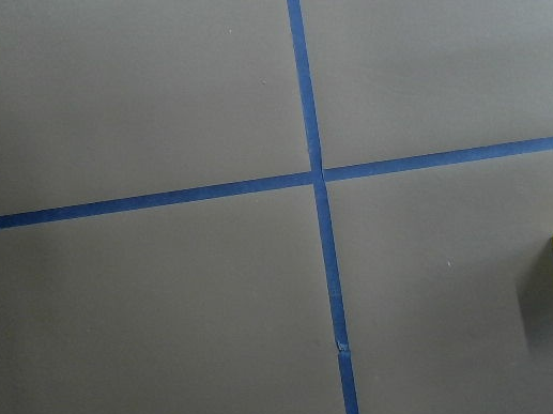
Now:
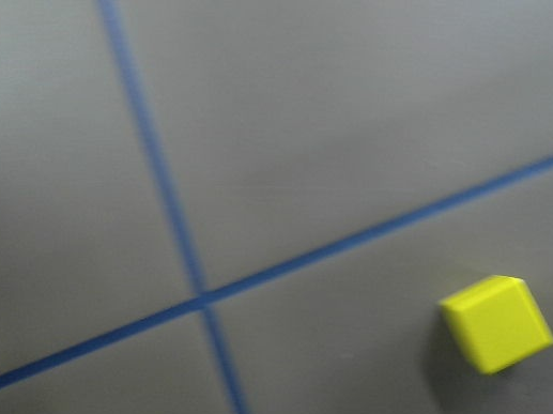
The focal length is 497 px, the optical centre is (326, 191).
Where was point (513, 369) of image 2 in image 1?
out of view
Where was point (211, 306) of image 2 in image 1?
[325, 184]
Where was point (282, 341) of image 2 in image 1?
[388, 234]
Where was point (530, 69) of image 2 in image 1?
out of view
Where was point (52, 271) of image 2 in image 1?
[176, 112]
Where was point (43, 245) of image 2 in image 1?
[171, 84]
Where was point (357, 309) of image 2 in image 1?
[468, 221]
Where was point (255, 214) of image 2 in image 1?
[388, 104]
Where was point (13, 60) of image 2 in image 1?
out of view
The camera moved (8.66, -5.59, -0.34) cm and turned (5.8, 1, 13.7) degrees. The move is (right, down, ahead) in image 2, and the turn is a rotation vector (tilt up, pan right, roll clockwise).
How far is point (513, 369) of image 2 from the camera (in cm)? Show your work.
In image 1: out of view, so can't triangulate
Depth by eye ≈ 37.9 cm
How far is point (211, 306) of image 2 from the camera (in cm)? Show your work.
In image 1: (325, 184)
Lens distortion: small
With the camera's turn undone = (325, 184) rotated by (-5.8, -1, -13.7) degrees = (321, 235)
Shift in x = 321 − 211 = 110 px
Pixels from centre = 321 − 326 = -5 px
Depth = (focal length × move right − pixels from centre × move ahead) / shift = (497 × 8.66 − (-5) × (-0.34)) / 110 = (4304.02 − 1.7) / 110 = 4302.32 / 110 = 39.1 cm
